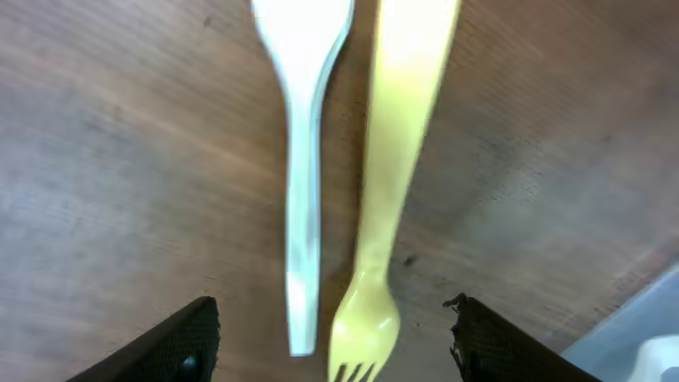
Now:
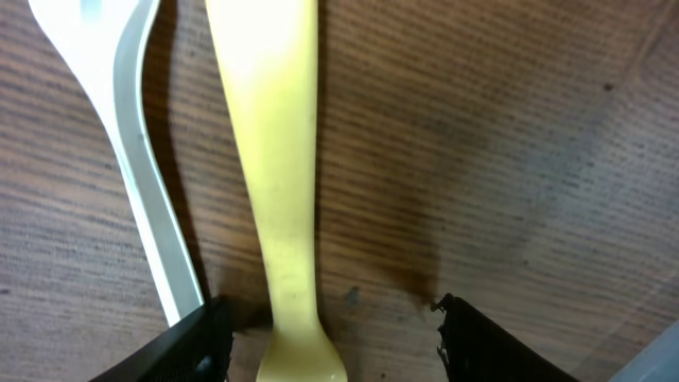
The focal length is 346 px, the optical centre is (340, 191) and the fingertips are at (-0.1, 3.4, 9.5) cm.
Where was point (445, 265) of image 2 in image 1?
[476, 253]
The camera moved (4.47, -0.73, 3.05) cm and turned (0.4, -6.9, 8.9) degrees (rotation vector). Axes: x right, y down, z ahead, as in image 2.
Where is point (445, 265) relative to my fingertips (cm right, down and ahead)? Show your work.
Match in image 1: (476, 253)
Lens distortion: small
Corrected for the turn = (476, 253) rotated by (-0.4, 6.9, -8.9) degrees = (536, 233)
Shift in x = 536 - 445 = 91 px
Pixels from centre = 536 - 340 = 196 px
Depth = (focal length × move right - pixels from centre × move ahead) / shift = (346 × 4.47 - 196 × 3.05) / 91 = (1546.62 - 597.8) / 91 = 948.82 / 91 = 10.4 cm
Right of the camera = (x - centre x) × depth / focal length = (445 - 340) × 10.4 / 346 = 3.2 cm
Down from the camera = (y - centre y) × depth / focal length = (265 - 191) × 10.4 / 346 = 2.2 cm
Offset = (right, down, depth) - fingertips = (3.2, 2.2, 10.4) - (-0.1, 3.4, 9.5) = (3.3, -1.2, 0.9) cm
Between the fingers? maybe
